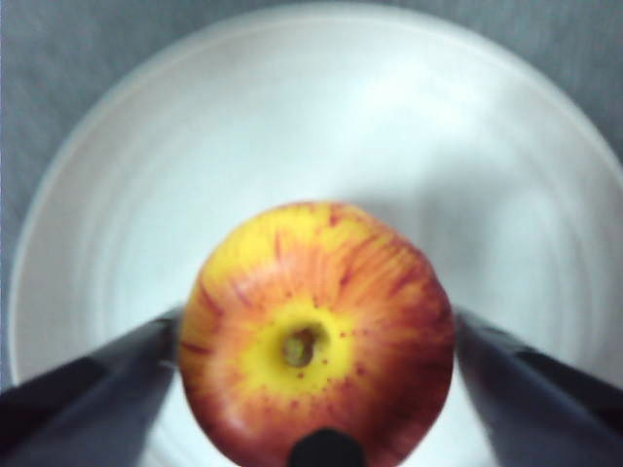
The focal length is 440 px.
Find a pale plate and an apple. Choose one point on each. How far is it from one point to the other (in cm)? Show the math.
Pale plate: pixel (487, 175), depth ≈ 16.0 cm
Apple: pixel (316, 384), depth ≈ 9.6 cm
Offset in the image plane ≈ 8.2 cm
Depth offset = 16.0 - 9.6 = 6.4 cm
Distance = sqrt(offset in the image plane^2 + depth offset^2) = sqrt(8.2^2 + 6.4^2) = 10.4 cm
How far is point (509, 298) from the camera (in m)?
0.154
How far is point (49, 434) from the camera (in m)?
0.074
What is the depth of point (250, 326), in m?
0.098
